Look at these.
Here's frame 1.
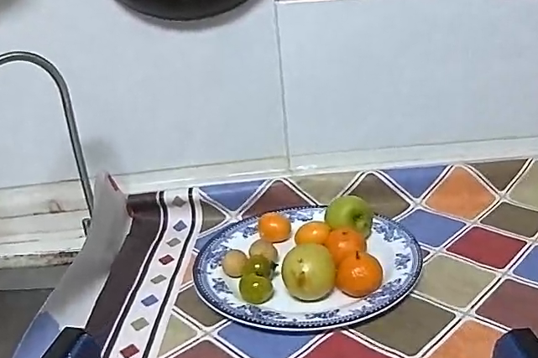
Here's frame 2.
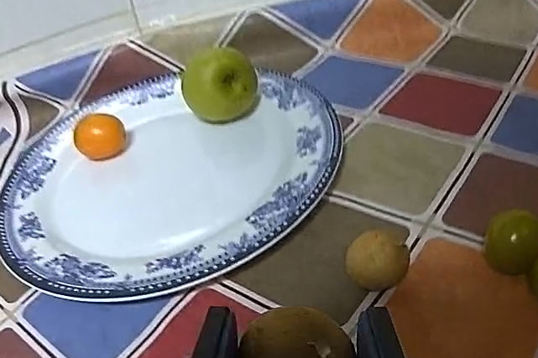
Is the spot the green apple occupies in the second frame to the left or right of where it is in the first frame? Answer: Left.
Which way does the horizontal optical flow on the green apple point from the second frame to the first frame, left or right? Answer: Right.
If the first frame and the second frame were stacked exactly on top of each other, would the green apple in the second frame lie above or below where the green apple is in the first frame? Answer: Above.
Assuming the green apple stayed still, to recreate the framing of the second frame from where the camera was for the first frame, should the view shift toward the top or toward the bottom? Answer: Toward the bottom.
